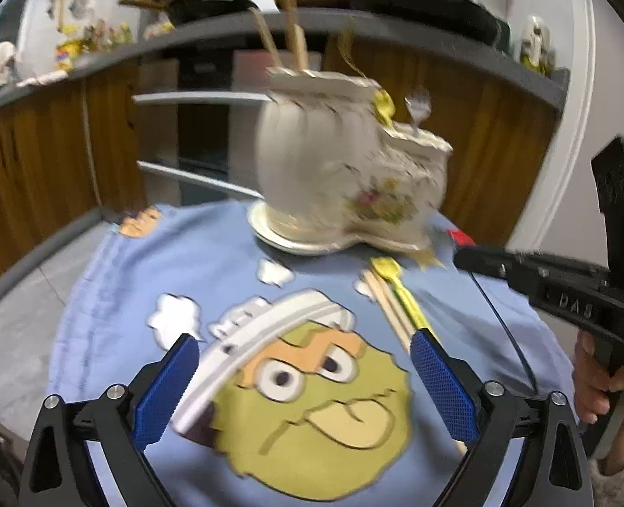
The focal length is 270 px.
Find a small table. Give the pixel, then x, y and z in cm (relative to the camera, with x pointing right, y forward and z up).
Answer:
[125,292], at (-14.0, 16.3, -2.8)

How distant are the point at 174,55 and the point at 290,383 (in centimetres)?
80.9

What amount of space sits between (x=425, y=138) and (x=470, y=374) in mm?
232

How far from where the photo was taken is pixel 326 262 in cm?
23.7

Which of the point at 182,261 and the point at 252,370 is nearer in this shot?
the point at 252,370

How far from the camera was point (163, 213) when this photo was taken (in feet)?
0.807

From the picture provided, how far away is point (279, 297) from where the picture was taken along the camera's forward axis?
197mm

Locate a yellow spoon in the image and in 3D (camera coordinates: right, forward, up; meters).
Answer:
[396, 281], at (0.073, 0.221, -0.024)

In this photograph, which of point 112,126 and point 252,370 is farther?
point 112,126

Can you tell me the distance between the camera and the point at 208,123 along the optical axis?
55.9cm

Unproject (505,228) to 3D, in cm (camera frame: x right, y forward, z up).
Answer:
(37.4, 41.7, 5.0)

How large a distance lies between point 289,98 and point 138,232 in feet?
0.597

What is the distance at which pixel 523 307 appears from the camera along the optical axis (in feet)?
0.726

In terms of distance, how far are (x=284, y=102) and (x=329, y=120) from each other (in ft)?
0.109

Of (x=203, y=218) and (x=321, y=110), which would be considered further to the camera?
(x=203, y=218)

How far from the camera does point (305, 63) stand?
145 mm

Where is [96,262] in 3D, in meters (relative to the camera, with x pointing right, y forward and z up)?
(-0.190, 0.180, -0.007)

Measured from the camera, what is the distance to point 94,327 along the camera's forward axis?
132 mm

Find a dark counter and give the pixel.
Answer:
[86, 61]

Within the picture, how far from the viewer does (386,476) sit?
9.9 centimetres
